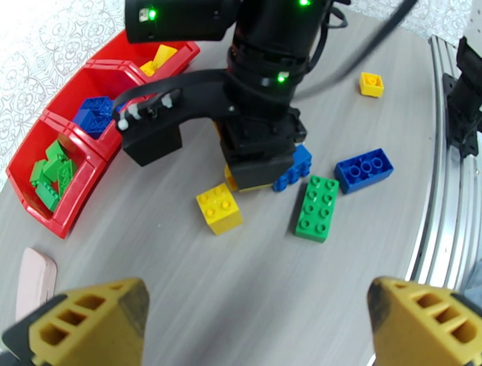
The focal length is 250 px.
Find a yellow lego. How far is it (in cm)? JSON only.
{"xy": [218, 206], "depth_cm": 23.2}
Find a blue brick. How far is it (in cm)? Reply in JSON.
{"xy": [355, 173], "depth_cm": 26.3}
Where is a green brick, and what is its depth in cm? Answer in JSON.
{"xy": [313, 224], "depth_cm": 23.5}
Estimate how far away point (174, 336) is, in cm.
20.6
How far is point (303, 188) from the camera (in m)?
0.275
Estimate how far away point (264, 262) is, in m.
0.240
